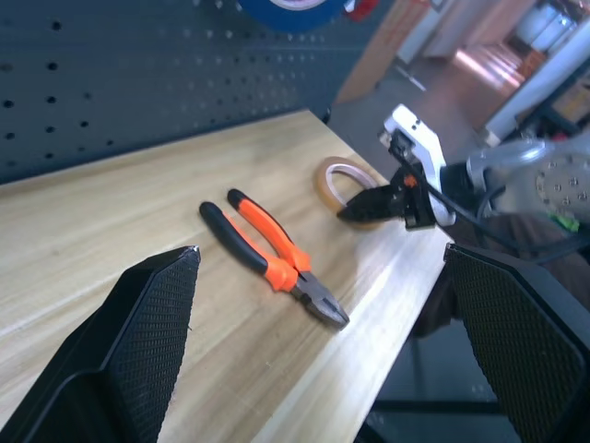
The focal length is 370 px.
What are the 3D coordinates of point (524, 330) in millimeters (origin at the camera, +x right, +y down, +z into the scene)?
(44, 21, 70)

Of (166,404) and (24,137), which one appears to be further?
(24,137)

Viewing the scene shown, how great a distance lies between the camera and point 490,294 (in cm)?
8.1

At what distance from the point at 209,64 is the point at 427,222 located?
246 mm

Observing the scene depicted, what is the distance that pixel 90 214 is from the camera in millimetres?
278

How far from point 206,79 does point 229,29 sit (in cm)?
5.0

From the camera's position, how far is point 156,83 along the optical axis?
0.960 ft

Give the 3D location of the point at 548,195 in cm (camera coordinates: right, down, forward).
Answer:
(19.5, -2.2, 27.7)

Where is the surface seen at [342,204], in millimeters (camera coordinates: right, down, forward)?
(54, -21, 410)

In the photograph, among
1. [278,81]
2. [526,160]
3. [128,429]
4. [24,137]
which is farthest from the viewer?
[278,81]

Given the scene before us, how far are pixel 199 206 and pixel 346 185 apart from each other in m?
0.205

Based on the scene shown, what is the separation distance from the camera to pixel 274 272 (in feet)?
0.984

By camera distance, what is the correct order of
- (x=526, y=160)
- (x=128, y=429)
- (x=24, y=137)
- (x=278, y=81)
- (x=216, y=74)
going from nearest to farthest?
1. (x=128, y=429)
2. (x=24, y=137)
3. (x=526, y=160)
4. (x=216, y=74)
5. (x=278, y=81)

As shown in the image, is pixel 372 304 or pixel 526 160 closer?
pixel 526 160

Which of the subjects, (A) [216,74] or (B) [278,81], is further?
(B) [278,81]

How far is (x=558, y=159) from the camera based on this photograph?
10.58 inches

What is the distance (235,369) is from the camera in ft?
0.809

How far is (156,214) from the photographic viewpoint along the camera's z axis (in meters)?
0.305

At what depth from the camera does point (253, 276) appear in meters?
0.305

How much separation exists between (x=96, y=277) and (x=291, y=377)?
0.503ft

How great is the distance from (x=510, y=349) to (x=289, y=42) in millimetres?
387

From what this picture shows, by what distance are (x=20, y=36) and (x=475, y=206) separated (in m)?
0.342

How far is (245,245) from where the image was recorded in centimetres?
30.4
